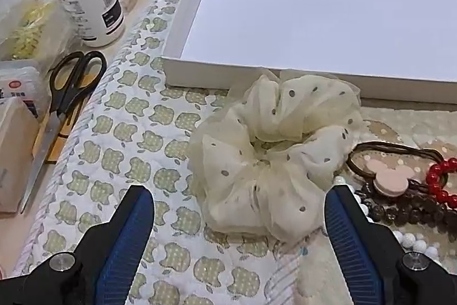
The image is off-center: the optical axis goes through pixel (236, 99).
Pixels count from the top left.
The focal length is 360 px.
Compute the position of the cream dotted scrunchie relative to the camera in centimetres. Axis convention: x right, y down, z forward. [2.5, 3.1, 23.3]
